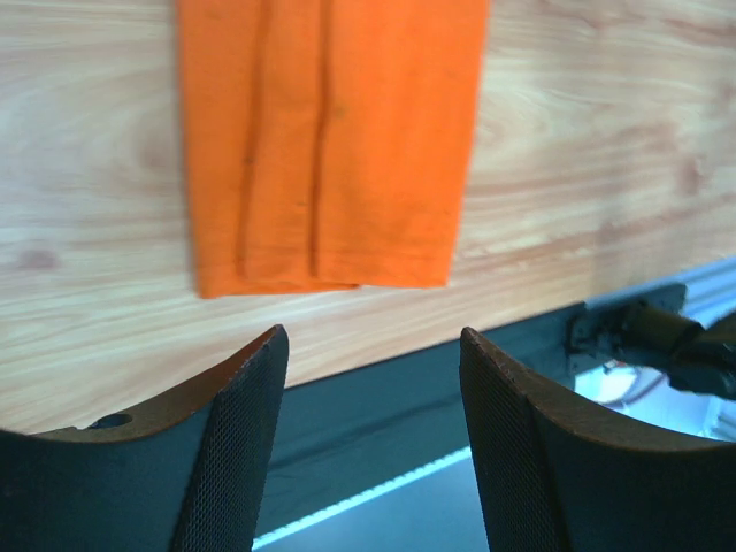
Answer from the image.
farthest of point 590,319 and point 281,74:
Point 590,319
point 499,400 camera distance:
4 in
point 477,48 vs point 305,94 closest:
Point 305,94
point 499,400 distance from point 185,50:
9 in
spatial distance point 281,74 to point 37,368:
8 in
lens-to-point 185,50 distance:
9 in
sensor-to-point 37,368 distance:
9 in
